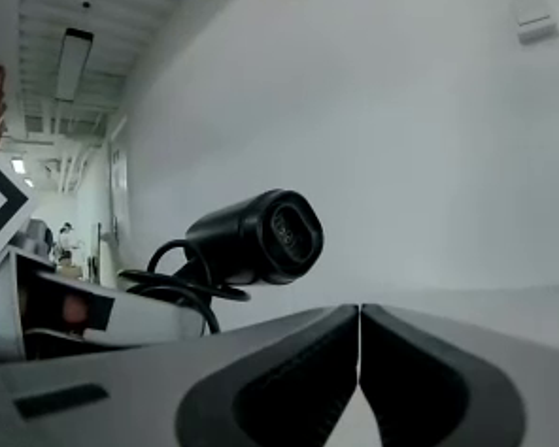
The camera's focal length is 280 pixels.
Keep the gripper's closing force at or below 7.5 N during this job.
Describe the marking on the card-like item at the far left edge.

Black and white angular shapes

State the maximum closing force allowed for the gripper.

7.5 N

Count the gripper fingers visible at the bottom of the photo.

There are two gripper fingers.

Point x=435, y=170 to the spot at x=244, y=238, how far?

55.0 centimetres.

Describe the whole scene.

A black, rounded device that looks like a camera stands in front of a plain pale wall, with dark cables looped around it. Gripper fingers reach in from the bottom edge. On the left, the view opens into a cluttered indoor space with ceiling lights.

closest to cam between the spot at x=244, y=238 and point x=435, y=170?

The spot at x=244, y=238.

